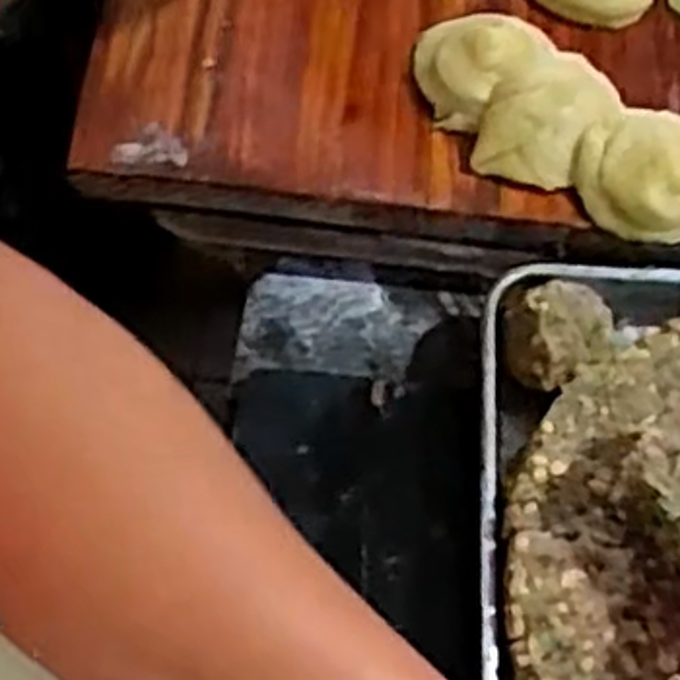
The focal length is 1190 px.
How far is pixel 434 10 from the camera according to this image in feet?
2.51

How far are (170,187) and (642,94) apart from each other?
28.9cm

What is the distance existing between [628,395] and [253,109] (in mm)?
283

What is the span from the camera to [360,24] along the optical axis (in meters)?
0.75

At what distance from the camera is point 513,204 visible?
0.69m

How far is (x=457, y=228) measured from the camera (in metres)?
0.70

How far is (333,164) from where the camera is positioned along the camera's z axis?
70.9 centimetres

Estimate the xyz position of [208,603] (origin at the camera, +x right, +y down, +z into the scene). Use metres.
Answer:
(-0.031, 0.062, 0.278)

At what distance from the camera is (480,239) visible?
0.70m

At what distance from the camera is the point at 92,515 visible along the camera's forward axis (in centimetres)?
28.4

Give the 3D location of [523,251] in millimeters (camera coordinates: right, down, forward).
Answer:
(108, -52, 704)

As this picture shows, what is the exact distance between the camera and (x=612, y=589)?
1.840ft

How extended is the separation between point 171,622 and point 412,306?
17.84 inches

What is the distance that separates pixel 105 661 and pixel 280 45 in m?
0.52

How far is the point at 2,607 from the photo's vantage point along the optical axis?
0.30 m

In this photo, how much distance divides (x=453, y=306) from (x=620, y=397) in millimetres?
141

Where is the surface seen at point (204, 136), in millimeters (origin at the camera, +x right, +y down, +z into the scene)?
(-81, -122, 711)
